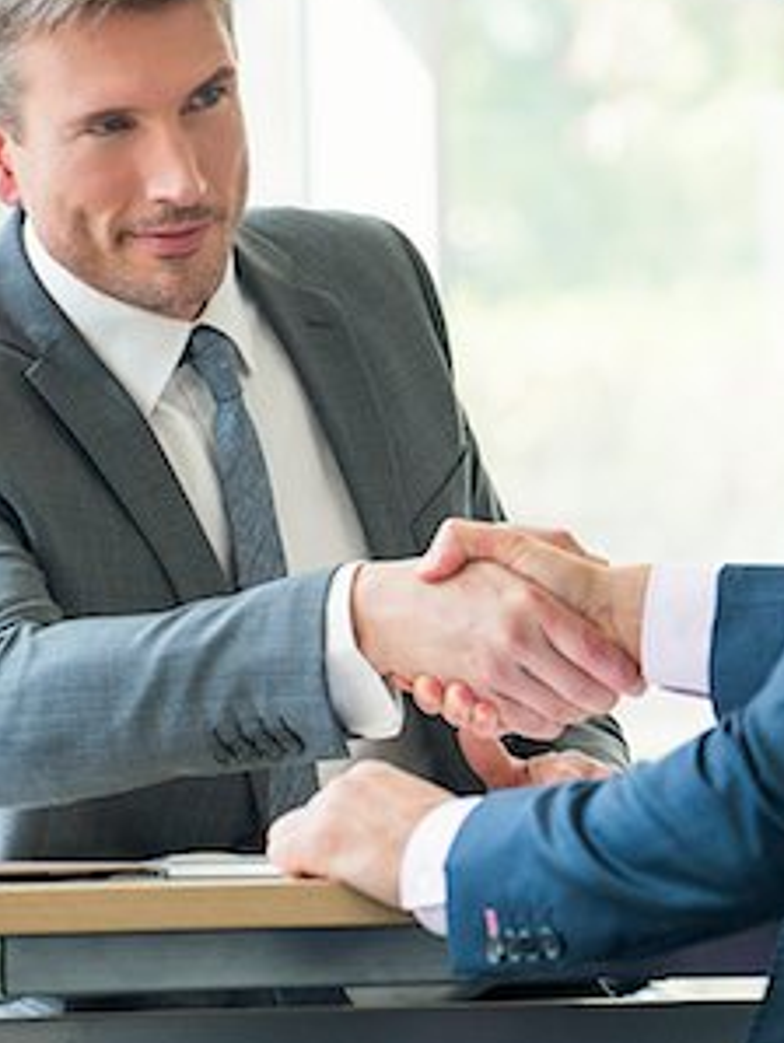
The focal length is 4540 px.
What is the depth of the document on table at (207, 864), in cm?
323.3
